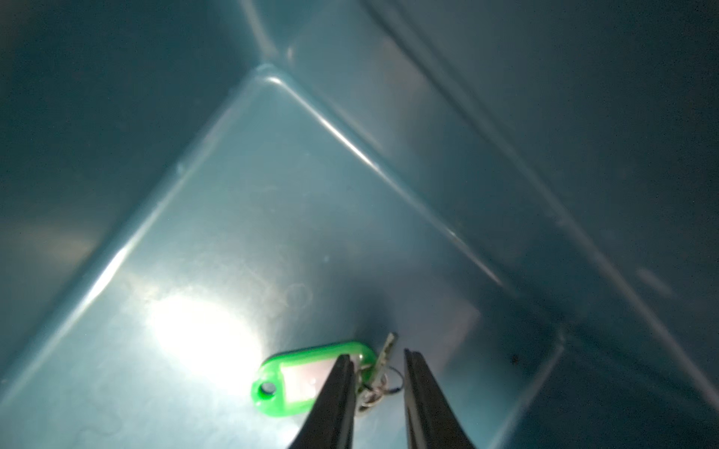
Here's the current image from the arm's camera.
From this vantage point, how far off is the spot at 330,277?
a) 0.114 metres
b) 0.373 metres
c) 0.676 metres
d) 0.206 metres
a
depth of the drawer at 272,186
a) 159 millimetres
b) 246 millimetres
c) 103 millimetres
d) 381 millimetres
c
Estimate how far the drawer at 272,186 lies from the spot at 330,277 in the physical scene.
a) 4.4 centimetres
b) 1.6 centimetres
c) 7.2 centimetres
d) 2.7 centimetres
a
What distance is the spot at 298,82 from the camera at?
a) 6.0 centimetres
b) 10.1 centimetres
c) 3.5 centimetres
b
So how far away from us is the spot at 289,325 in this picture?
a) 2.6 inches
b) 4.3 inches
b
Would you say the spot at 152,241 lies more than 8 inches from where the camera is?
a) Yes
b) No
b
